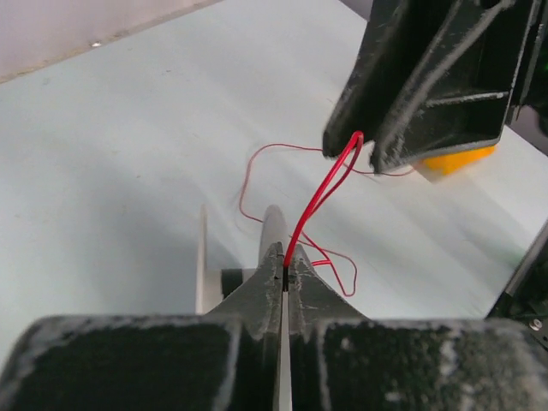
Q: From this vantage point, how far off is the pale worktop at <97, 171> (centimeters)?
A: I'd estimate 50.3 centimeters.
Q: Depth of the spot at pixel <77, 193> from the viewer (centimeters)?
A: Looks like 48.3 centimeters.
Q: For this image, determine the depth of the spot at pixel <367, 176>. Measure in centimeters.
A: Close to 56.6 centimeters.
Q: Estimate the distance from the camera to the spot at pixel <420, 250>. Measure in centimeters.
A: The camera is 51.4 centimeters from the spot at pixel <420, 250>.
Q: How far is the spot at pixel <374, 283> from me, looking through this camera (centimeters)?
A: Its depth is about 47.8 centimeters.
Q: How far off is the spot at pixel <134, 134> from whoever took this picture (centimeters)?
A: Maybe 54.1 centimeters.
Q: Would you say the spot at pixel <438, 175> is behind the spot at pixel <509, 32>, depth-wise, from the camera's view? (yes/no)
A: Yes
